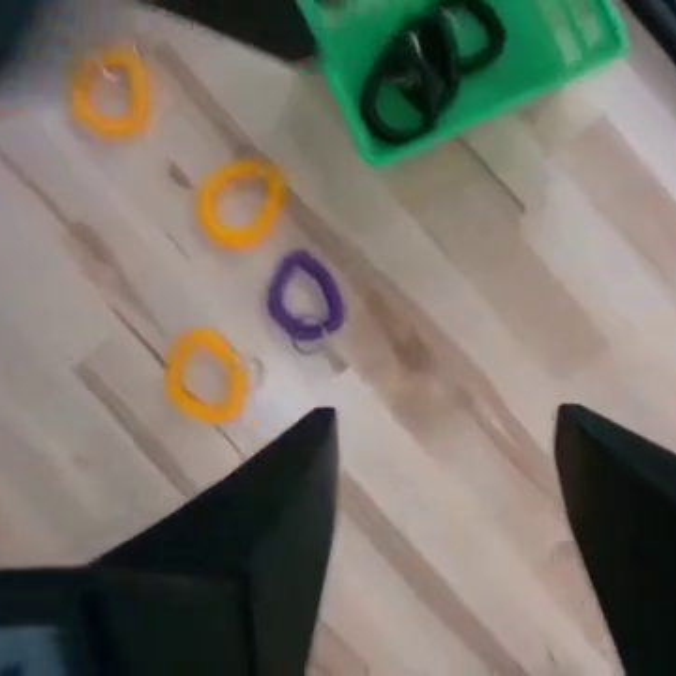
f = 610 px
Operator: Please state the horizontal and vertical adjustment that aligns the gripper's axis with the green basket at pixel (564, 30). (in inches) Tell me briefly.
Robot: The offset is 3.3 inches right and 3.8 inches up.
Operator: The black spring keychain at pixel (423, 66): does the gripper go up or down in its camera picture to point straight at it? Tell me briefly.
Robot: Shift up.
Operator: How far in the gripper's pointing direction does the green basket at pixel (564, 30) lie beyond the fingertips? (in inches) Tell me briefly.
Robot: Close to 11.9 inches.
